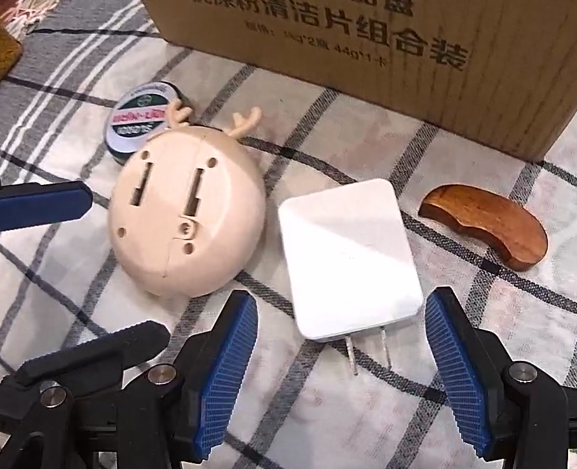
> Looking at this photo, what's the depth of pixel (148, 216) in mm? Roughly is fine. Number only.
146
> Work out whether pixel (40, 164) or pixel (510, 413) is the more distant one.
pixel (40, 164)
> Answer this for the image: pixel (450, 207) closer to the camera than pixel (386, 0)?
no
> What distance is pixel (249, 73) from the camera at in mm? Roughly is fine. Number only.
203
